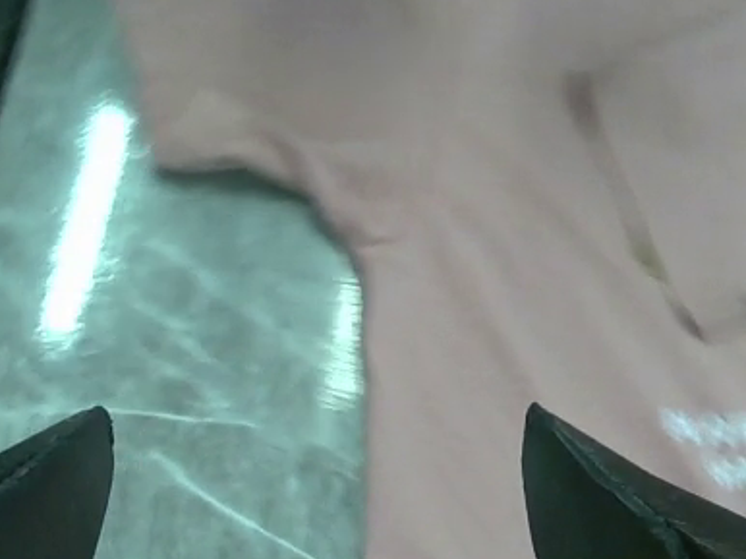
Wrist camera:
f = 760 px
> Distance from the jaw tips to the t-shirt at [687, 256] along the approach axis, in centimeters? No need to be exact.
21
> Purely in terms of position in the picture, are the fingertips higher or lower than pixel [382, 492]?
higher
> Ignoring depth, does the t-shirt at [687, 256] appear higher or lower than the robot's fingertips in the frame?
higher
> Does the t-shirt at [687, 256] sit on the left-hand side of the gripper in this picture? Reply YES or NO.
NO
